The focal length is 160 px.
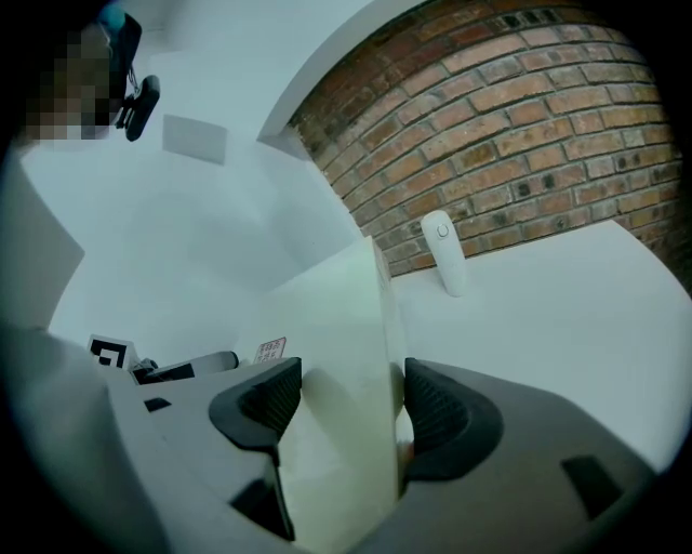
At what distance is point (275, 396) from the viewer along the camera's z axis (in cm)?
7.7

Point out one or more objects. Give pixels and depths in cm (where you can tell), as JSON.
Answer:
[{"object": "label", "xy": [270, 348], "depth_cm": 14.4}, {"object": "brick wall", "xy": [487, 141]}]

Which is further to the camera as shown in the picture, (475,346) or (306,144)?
(306,144)

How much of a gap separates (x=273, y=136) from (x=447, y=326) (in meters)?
0.771

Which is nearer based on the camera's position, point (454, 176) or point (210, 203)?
point (454, 176)

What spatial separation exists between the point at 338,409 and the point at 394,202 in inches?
21.00

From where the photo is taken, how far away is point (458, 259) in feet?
1.051

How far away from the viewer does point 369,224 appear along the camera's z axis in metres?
0.572

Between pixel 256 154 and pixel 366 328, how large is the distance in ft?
1.889

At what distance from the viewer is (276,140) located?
0.433 metres

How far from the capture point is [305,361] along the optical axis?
4.61 inches

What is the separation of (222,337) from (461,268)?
0.651 metres

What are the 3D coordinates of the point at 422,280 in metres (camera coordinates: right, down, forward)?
(0.252, 0.010, 0.524)

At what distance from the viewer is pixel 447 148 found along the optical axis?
1.051 ft

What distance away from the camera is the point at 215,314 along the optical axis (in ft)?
1.272

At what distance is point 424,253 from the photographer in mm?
536

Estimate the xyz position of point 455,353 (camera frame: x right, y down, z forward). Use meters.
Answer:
(0.219, 0.153, 0.279)

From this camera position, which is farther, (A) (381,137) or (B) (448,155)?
(A) (381,137)
